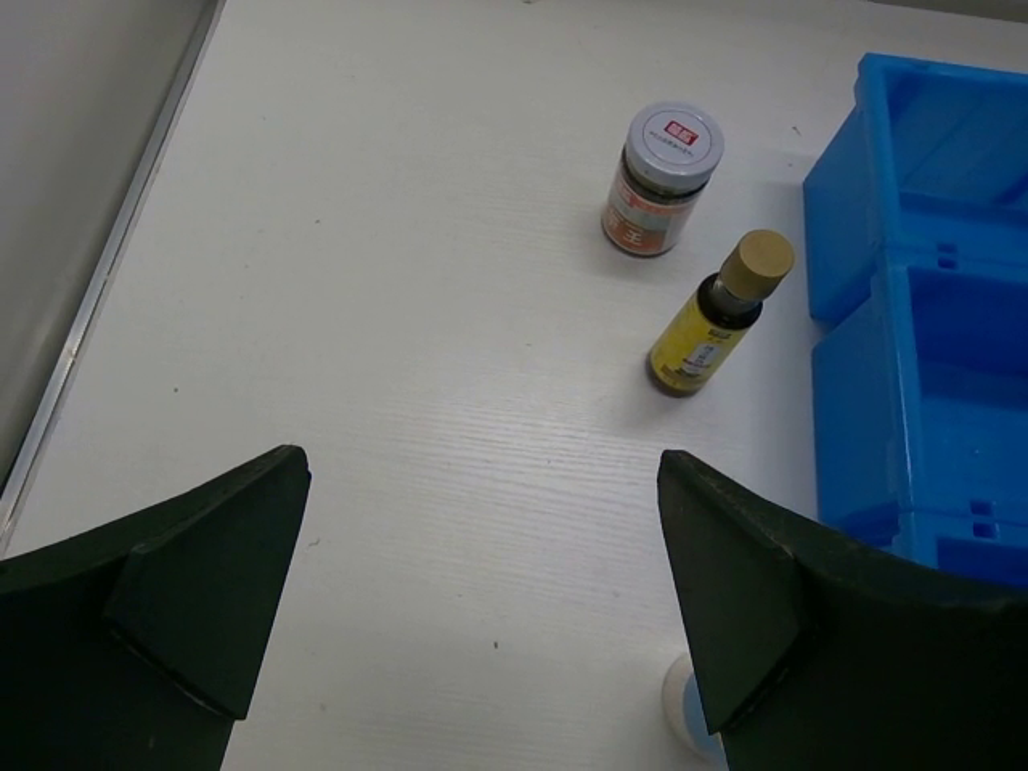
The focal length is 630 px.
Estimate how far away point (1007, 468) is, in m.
0.430
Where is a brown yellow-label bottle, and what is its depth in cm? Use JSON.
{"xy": [718, 314], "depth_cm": 34.2}
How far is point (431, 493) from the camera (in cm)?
40.9
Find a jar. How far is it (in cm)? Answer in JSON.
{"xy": [672, 151], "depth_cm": 39.4}
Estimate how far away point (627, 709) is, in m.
0.371
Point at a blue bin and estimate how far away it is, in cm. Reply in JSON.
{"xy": [922, 172], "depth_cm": 48.3}
